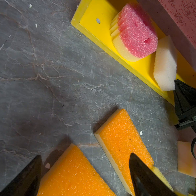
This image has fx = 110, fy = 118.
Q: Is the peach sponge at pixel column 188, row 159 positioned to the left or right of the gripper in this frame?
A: Right for the peach sponge at pixel column 188, row 159.
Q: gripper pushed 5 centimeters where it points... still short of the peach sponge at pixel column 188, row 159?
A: Yes.
